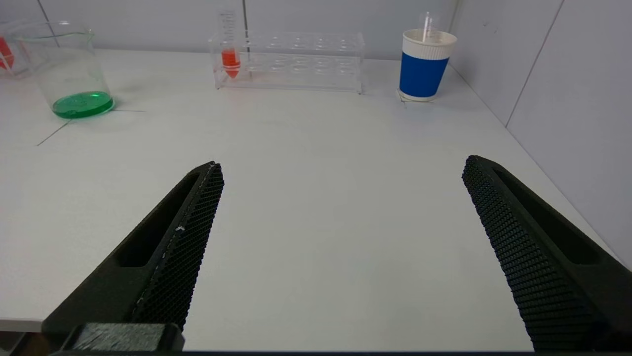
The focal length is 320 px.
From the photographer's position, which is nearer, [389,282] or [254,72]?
[389,282]

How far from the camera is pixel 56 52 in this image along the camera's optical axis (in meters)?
0.375

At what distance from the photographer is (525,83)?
41.1cm

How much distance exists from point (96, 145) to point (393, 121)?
0.379 m

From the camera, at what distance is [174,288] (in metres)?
0.082

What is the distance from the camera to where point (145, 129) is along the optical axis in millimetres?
413

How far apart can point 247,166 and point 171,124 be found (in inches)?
5.75

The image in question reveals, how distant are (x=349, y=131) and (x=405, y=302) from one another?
24.5cm

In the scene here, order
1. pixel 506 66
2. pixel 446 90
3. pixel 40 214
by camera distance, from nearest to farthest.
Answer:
pixel 40 214, pixel 506 66, pixel 446 90

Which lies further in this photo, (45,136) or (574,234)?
(45,136)

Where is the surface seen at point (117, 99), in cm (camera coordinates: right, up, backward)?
(-30.2, 12.5, -48.0)

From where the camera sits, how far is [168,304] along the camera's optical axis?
0.079 metres

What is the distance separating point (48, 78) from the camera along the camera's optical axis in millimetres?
392

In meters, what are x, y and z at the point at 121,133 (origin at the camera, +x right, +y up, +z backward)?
(-0.249, 0.062, -0.404)

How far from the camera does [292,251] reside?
0.267 meters

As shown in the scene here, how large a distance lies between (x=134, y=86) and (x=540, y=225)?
22.99 inches

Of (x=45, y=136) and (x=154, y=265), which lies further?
(x=45, y=136)

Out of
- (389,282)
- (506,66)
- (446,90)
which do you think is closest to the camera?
(389,282)

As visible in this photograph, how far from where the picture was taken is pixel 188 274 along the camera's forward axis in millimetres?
91

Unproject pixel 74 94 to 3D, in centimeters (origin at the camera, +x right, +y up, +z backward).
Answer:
(-31.5, 11.3, -41.1)

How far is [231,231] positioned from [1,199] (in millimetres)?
230

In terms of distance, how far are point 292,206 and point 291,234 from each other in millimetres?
35

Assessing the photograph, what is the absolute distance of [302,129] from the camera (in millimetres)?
425
